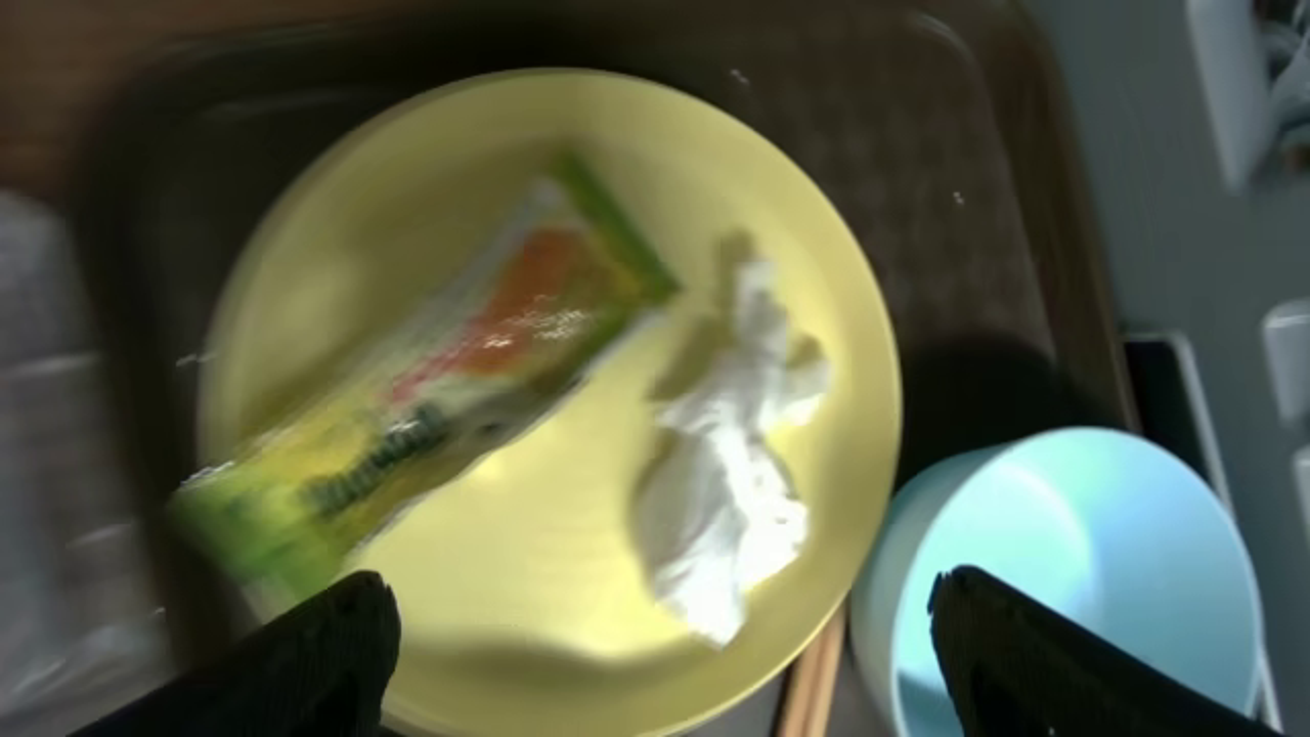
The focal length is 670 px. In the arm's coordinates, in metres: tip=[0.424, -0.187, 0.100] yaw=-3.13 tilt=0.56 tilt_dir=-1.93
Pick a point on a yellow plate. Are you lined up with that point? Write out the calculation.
Yellow plate: pixel (543, 654)
Where the gripper would land: (578, 505)
Gap right in the image: about -0.009 m
Gap up in the image: about -0.042 m
Image right, in the arm's axes = (cos(yaw), sin(yaw)) = (cos(-3.13), sin(-3.13)) = (-1.000, -0.012)
Image up, in the arm's axes = (-sin(yaw), cos(yaw)) = (0.012, -1.000)
Move = gap right * image right + gap up * image up = -0.009 * (-1.000, -0.012) + (-0.042) * (0.012, -1.000) = (0.008, 0.042) m
Target = tip + move = (0.424, -0.187) + (0.008, 0.042) = (0.432, -0.145) m
Length of the move = sqrt(0.008^2 + 0.042^2) = 0.043 m
Lined up (within 0.02 m)? 0.043 >= 0.02, so no
